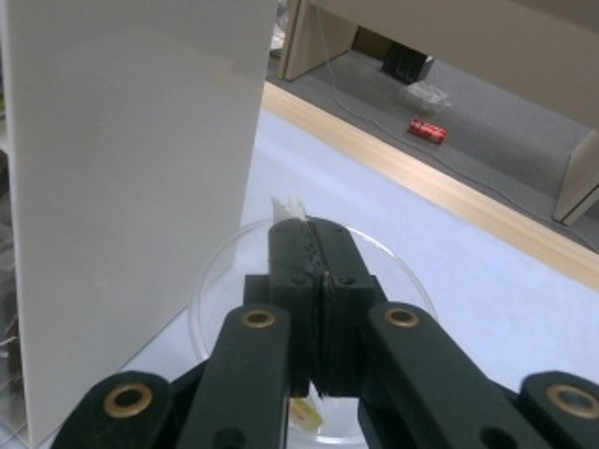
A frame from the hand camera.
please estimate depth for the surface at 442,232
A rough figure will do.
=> 29 centimetres
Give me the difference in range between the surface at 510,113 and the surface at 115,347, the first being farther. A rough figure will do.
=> 172 centimetres
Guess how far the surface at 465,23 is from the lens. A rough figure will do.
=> 123 centimetres
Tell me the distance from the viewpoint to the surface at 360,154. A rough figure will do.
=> 36 centimetres
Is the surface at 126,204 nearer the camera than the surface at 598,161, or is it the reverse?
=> the surface at 126,204
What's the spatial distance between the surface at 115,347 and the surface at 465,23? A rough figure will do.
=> 137 centimetres
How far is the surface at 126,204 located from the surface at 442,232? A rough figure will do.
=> 23 centimetres
